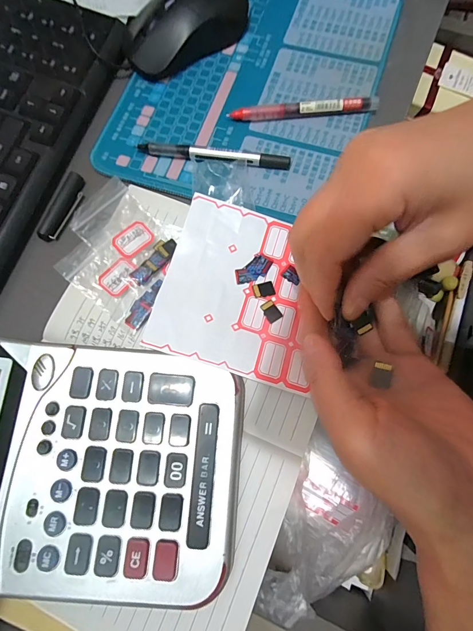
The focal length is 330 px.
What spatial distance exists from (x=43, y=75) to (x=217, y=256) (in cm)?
22.0

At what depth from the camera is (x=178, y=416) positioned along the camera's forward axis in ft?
0.674

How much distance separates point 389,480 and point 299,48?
344 millimetres

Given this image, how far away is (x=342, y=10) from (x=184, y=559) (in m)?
0.444

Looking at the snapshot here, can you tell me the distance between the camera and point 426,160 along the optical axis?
133 millimetres

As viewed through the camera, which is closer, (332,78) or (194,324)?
(194,324)

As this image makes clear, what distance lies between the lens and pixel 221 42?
29.8 cm

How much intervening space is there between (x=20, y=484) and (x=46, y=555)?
4.0 centimetres

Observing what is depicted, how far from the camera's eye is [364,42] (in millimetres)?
292

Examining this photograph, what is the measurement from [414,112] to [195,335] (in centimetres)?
35.2

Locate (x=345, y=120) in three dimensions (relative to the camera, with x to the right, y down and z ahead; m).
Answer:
(0.089, -0.159, 0.273)

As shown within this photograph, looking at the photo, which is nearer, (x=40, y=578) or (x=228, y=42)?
(x=40, y=578)

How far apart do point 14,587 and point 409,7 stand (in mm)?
560

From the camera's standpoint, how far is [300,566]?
221mm

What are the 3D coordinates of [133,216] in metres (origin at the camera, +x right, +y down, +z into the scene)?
(-0.077, -0.073, 0.248)

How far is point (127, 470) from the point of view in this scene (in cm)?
19.7

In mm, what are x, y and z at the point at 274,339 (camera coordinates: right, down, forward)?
(25, 16, 226)

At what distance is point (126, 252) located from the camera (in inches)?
9.59

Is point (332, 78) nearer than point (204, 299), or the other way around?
point (204, 299)

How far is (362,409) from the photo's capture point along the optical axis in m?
0.160

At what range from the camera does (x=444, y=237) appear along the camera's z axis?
149mm
